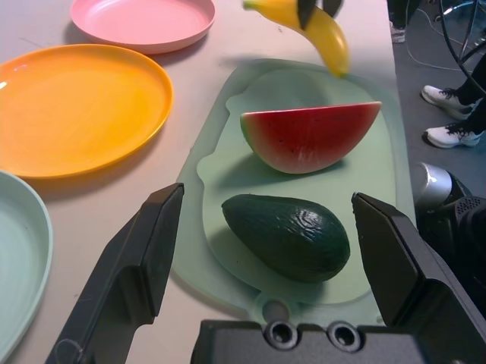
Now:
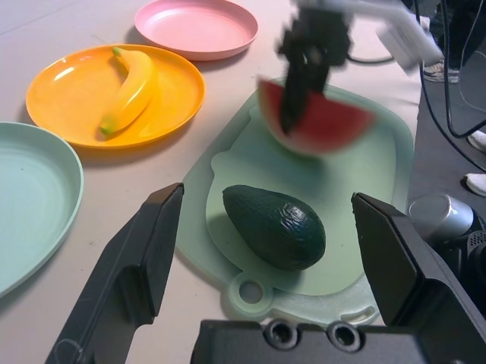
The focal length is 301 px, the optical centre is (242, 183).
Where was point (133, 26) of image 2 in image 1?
[70, 22]
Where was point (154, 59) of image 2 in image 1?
[105, 59]
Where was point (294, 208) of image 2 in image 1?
[312, 215]
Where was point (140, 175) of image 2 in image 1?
[118, 200]
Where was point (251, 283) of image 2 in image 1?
[274, 303]
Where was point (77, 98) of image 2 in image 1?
[20, 119]
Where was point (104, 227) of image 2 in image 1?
[88, 271]
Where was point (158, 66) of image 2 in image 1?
[111, 67]
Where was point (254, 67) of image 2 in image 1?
[219, 54]
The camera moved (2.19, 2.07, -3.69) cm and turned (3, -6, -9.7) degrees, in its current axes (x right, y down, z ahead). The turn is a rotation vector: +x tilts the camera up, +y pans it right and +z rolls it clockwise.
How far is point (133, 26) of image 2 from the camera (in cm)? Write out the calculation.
In image 1: (70, 22)
Lens distortion: small
Corrected for the turn = (70, 22) rotated by (-3, 6, 9.7) degrees = (139, 27)
Parallax in x = 139 - 133 = 6 px, too small to triangulate
Depth: about 49.1 cm
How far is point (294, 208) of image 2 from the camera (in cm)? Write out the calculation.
In image 1: (312, 215)
Lens distortion: small
Corrected for the turn = (312, 215) rotated by (-3, 6, 9.7) degrees = (339, 247)
Parallax in x = 339 - 294 = 45 px
Pixels from centre = 339 - 242 = 97 px
Depth = (focal length * move right - pixels from centre * move ahead) / parallax = (301 * 2.19 - 97 * (-3.69)) / 45 = (659.19 - (-357.93)) / 45 = 1017.12 / 45 = 22.6 cm
